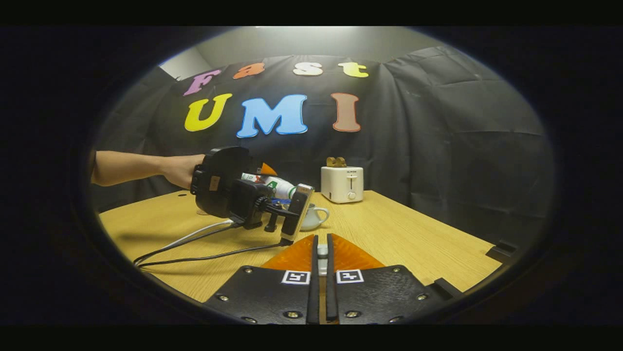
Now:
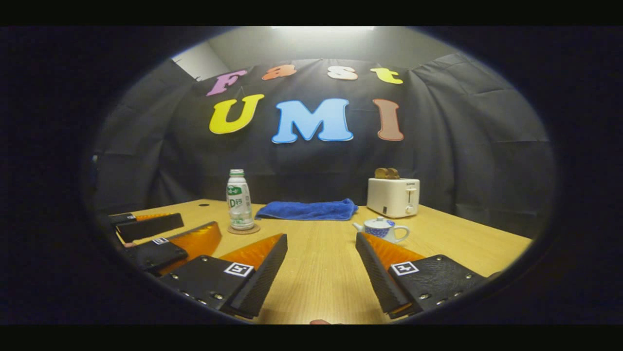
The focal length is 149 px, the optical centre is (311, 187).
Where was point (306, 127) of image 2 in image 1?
[266, 122]
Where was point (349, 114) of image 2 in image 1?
[306, 109]
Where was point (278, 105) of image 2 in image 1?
[244, 103]
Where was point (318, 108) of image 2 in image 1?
[277, 104]
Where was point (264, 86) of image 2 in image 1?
[234, 85]
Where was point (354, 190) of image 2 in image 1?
[309, 178]
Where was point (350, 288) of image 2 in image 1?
[263, 253]
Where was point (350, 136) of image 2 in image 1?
[305, 129]
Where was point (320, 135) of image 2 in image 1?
[278, 129]
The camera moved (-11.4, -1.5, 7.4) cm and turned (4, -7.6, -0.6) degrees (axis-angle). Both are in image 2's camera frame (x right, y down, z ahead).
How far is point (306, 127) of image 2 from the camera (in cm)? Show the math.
Same point in image 1: (266, 122)
Lens distortion: too large to triangulate
Depth by eye: about 61.0 cm
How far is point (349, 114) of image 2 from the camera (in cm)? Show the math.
Same point in image 1: (306, 109)
Lens distortion: too large to triangulate
Depth by eye: about 60.3 cm
